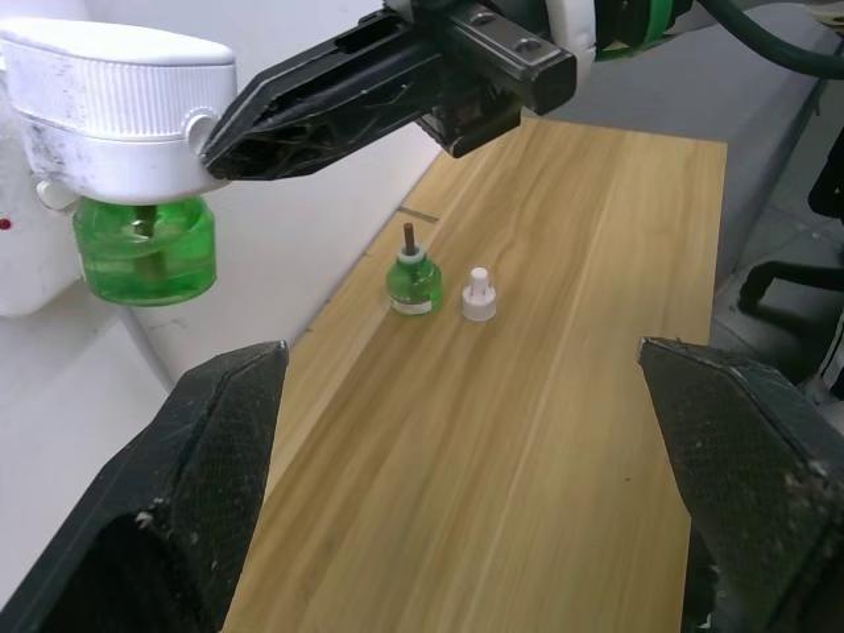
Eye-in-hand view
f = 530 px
Looking at the small white cap @ column 478, row 294, how wide is it? Tell me briefly.
Looks like 1.0 in.
Of the two, the green liquid bottle @ column 147, row 252 and the small white cap @ column 478, row 294, which is closest to the camera? Answer in a sentence.
I'd say the green liquid bottle.
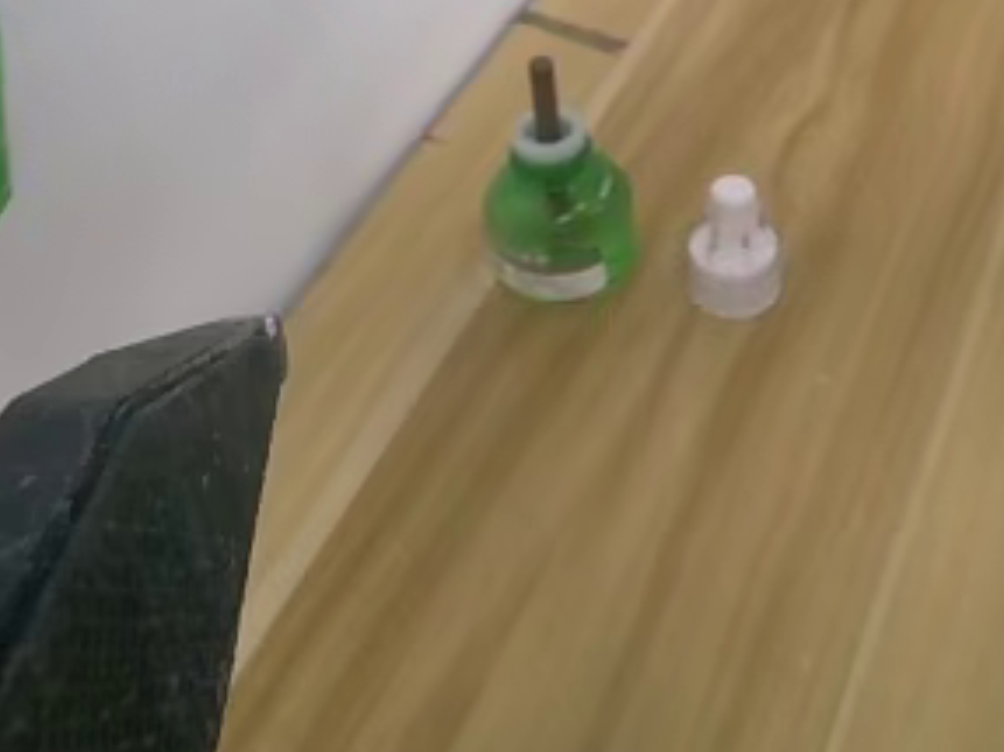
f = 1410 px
Looking at the white cap @ column 732, row 253, how wide is it? Tell me briefly.
Looks like 1.0 in.
